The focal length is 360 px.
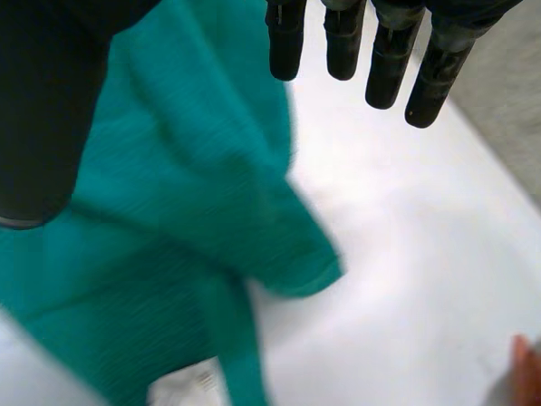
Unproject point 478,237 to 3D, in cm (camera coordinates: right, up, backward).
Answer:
(24.9, -4.2, -42.3)

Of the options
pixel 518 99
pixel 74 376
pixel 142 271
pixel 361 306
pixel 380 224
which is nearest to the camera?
pixel 74 376

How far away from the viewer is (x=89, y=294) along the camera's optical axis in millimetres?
187

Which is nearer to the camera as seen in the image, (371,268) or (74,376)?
(74,376)

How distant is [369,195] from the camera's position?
0.358 metres

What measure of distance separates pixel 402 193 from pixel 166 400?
1.020ft

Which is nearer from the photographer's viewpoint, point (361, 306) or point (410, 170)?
point (361, 306)

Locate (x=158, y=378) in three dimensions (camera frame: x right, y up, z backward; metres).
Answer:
(-0.058, -0.090, -0.181)

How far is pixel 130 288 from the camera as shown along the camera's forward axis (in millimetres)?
198

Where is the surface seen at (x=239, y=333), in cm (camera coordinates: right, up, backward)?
(-1.8, -7.8, -21.1)

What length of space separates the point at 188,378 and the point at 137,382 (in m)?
0.026

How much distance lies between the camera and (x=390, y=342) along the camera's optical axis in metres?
0.268

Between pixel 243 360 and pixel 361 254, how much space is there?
5.69 inches

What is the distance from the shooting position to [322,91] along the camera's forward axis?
0.427m

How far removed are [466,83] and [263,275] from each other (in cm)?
59.7

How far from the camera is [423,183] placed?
42.7 cm

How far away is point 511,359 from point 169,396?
316mm

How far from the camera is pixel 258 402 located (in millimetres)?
198

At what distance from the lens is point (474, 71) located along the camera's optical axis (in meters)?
0.624

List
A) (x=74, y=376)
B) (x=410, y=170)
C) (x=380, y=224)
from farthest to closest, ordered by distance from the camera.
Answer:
(x=410, y=170) > (x=380, y=224) > (x=74, y=376)

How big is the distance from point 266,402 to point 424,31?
710 mm

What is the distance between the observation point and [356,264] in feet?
0.972

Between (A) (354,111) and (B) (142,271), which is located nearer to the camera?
(B) (142,271)
